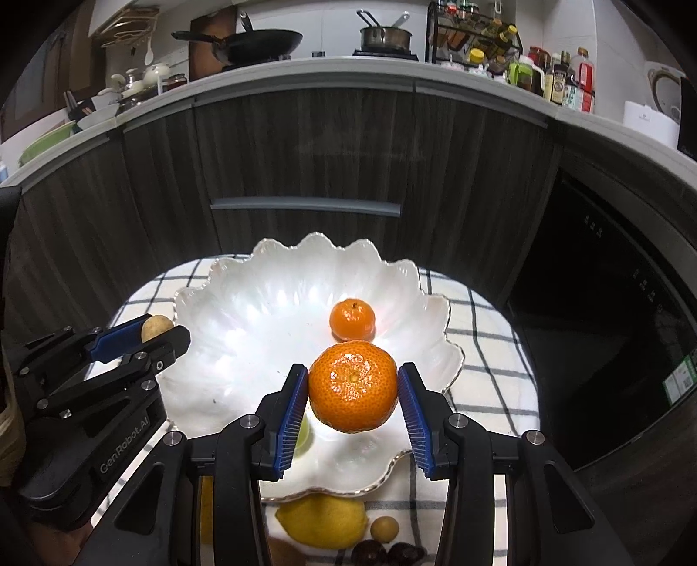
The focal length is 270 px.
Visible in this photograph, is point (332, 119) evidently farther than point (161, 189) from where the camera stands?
No

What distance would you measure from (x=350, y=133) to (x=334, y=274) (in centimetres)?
44.2

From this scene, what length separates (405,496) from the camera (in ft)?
0.582

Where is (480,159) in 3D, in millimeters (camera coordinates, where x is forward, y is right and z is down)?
(555, 322, -354)

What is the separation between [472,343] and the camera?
29.8 cm

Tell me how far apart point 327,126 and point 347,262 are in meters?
0.448

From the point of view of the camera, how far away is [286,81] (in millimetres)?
474

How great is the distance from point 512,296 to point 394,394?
32.50 inches

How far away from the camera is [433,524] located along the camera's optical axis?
156 millimetres

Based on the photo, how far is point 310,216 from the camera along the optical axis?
737 millimetres

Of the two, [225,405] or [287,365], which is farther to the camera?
[287,365]

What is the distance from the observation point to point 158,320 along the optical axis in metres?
0.138

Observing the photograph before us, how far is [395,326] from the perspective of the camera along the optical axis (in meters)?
0.287

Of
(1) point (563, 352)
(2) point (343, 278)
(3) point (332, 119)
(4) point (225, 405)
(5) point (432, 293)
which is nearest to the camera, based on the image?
(4) point (225, 405)

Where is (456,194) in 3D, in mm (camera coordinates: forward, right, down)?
(636, 275, -278)

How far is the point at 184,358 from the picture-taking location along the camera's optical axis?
22.7 cm

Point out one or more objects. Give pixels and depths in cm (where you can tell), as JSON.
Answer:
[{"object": "lemon", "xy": [322, 522], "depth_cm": 12.7}, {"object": "large orange mandarin", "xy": [353, 386], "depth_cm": 10.8}, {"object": "black oven", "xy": [610, 305]}, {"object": "small tan fruit", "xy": [383, 528], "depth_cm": 14.4}]

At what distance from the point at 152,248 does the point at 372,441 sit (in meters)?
1.143
